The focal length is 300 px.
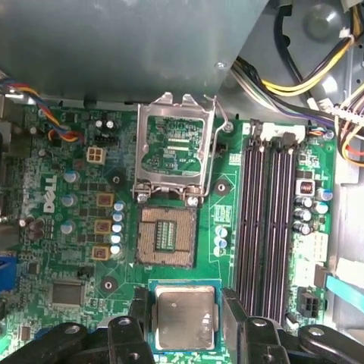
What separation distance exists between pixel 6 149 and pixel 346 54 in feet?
0.814

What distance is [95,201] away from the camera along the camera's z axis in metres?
0.208

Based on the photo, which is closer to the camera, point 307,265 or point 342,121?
point 342,121

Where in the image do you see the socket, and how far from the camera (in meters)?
[166, 237], 0.209 meters

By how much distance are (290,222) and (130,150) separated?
0.122 meters

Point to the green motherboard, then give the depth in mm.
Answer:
(72, 250), 206 mm

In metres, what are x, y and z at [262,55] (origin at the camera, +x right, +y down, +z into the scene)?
(0.060, -0.094, 0.230)

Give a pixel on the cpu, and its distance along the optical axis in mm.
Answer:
[184, 317], 153 mm

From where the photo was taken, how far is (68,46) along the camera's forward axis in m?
0.137

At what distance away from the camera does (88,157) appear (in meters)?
0.202

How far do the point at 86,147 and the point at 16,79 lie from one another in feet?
0.199

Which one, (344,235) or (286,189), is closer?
(286,189)

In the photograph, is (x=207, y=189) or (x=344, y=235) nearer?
(x=207, y=189)

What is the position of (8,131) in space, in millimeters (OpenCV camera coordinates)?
(-106, -31, 177)

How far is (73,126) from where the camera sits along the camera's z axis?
8.25 inches

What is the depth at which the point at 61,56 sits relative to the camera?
0.488 ft

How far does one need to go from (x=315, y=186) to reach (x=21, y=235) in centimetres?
20.8

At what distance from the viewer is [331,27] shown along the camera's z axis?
0.236 meters

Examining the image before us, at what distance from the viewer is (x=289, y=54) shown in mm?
227

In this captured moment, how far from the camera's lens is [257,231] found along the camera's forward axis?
0.697ft
